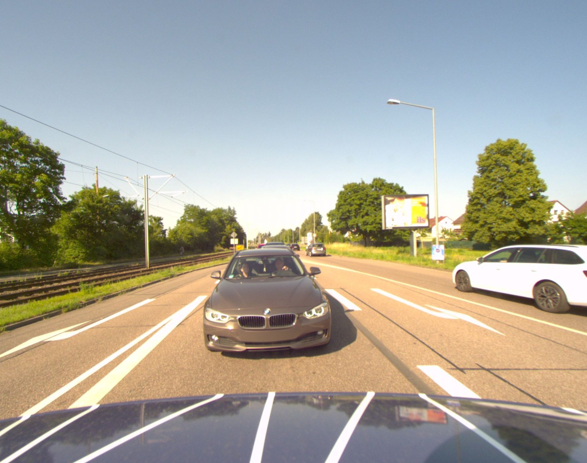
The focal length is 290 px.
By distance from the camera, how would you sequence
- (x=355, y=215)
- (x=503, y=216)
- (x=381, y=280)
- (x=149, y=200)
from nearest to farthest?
(x=381, y=280) → (x=149, y=200) → (x=503, y=216) → (x=355, y=215)

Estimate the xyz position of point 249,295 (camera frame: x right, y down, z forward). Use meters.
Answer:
(-0.66, 0.95, 4.28)

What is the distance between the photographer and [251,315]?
3.59 m

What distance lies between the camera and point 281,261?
18.2 feet

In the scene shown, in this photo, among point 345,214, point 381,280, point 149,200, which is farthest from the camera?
point 345,214

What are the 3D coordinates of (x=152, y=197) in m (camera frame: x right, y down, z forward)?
(-11.06, -2.62, 22.29)

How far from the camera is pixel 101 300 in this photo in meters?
8.86

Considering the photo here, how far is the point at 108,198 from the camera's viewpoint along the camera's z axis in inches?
1329

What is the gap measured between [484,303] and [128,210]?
3964 cm

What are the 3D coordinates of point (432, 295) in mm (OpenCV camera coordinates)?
(4212, 1984, 9210)

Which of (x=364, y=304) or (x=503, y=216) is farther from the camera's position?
(x=503, y=216)

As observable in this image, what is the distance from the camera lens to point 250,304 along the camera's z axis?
12.8 feet

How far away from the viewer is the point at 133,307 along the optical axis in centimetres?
818

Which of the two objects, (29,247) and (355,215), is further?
(355,215)

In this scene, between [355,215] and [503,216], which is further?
[355,215]

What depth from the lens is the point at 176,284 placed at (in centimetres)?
1260

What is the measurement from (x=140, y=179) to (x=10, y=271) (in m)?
12.1

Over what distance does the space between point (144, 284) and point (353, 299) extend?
8.89 metres

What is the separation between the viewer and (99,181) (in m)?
33.5

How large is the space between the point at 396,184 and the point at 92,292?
200ft

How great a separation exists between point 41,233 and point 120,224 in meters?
11.4

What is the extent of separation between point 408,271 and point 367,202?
4368cm

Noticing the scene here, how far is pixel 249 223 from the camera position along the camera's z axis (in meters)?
79.5
